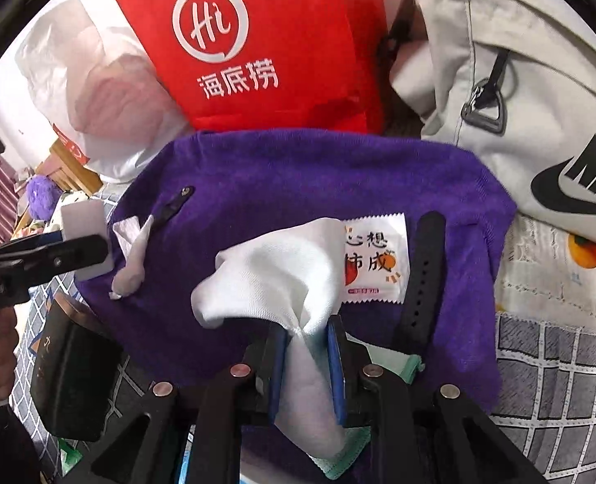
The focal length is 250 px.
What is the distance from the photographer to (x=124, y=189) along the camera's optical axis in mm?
325

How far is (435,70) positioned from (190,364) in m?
0.272

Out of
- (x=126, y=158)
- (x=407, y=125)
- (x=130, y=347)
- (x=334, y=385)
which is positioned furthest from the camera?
(x=126, y=158)

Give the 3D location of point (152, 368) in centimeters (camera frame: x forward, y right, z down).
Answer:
(13.3, -9.9, 8.2)

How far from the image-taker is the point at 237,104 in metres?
0.217

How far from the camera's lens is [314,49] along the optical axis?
0.471ft

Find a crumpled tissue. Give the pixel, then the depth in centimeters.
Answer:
[131,262], 19.6 centimeters

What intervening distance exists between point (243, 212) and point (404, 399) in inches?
7.39

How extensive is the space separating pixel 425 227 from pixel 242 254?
115 millimetres

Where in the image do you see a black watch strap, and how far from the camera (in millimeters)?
[423, 274], 137 millimeters

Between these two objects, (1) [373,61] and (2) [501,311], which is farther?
(1) [373,61]

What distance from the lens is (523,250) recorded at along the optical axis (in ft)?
0.435

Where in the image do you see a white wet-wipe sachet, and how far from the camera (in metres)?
(377,262), 0.152 metres

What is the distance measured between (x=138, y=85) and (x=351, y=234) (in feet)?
1.072

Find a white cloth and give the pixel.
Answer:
(277, 274)

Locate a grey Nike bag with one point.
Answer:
[527,114]

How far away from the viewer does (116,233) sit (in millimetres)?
217

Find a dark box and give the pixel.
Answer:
(75,360)

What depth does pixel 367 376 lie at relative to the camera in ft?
0.233

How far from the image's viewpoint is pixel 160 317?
0.573ft

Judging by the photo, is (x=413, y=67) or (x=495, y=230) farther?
(x=413, y=67)

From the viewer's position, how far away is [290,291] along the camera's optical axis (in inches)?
4.40

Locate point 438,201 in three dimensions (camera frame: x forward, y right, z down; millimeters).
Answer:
(151, 94, -29)
